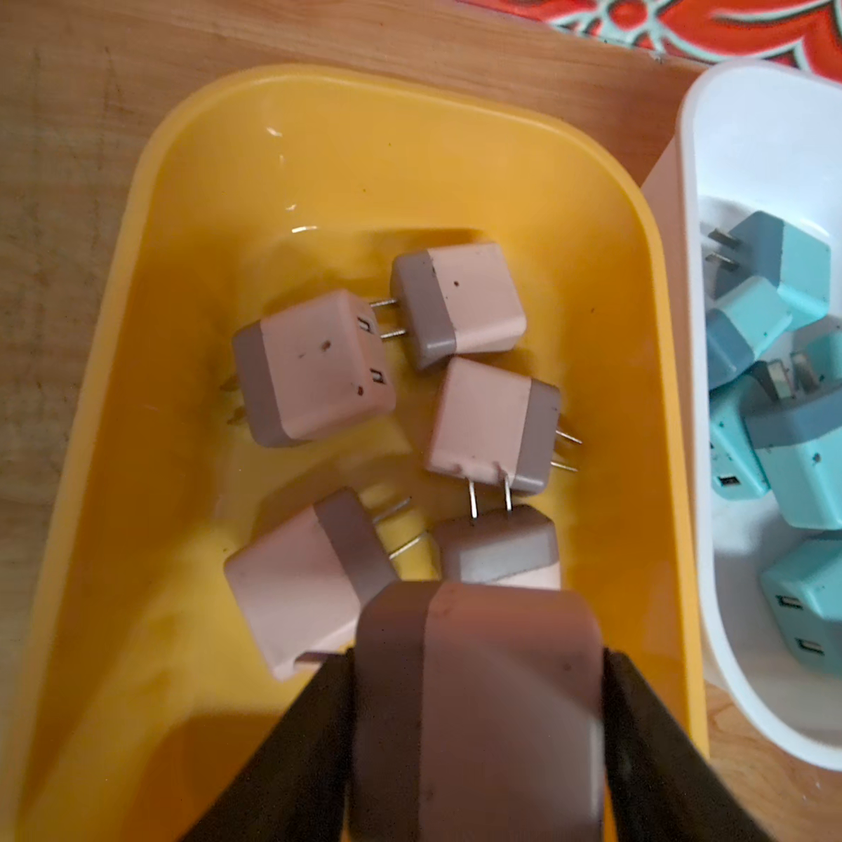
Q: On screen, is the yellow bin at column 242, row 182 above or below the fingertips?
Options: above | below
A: above
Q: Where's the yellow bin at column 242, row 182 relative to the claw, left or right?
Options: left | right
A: left
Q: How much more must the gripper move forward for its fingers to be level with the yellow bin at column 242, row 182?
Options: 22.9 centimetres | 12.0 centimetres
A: 12.0 centimetres
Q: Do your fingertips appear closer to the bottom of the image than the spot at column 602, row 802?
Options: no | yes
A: no
